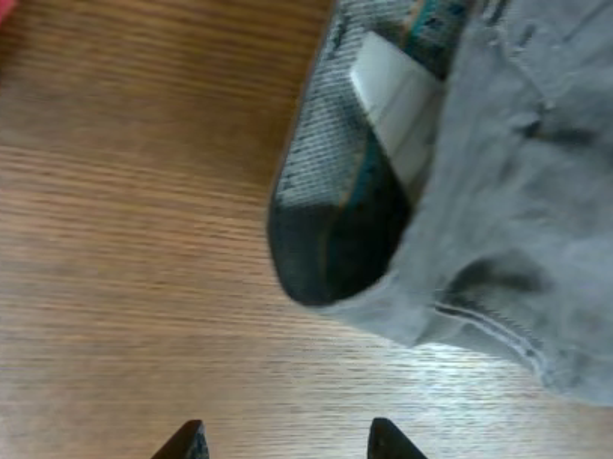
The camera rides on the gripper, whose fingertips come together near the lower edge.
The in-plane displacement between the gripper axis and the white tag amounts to 28 millimetres right and 59 millimetres up.
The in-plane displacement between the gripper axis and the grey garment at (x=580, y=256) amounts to 98 millimetres right and 5 millimetres up.
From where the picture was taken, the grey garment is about 164 millimetres away.
